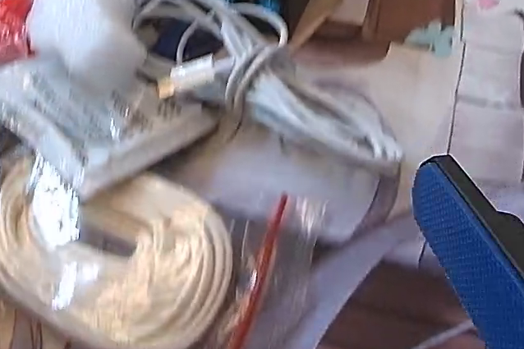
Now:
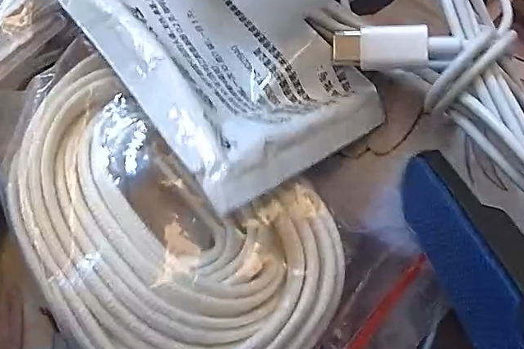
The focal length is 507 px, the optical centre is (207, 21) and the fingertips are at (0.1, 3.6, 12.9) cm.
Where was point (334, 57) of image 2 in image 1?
[161, 95]
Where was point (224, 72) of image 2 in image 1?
[95, 124]
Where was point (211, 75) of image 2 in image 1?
[86, 128]
